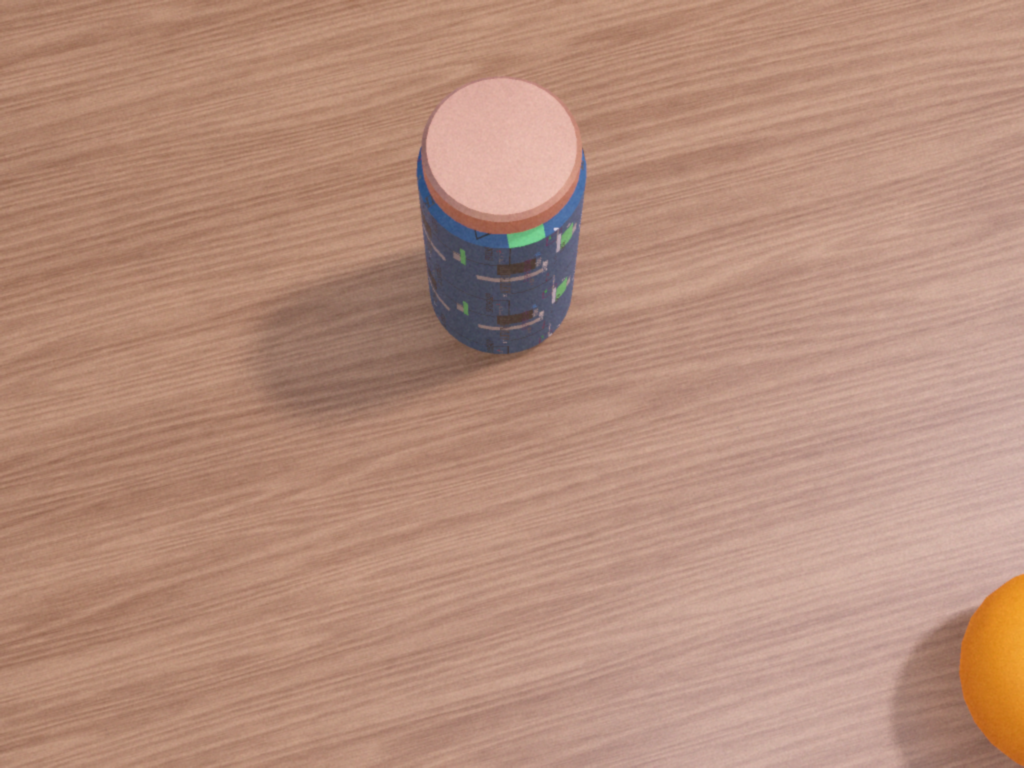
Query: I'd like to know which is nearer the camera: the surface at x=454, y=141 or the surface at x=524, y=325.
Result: the surface at x=454, y=141
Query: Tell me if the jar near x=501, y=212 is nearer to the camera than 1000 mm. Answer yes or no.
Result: yes
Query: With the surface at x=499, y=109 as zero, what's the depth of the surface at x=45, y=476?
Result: ~105 mm
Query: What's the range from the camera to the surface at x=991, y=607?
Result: ~621 mm
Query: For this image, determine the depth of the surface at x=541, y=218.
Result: ~576 mm
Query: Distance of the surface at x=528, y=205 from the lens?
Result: ~569 mm
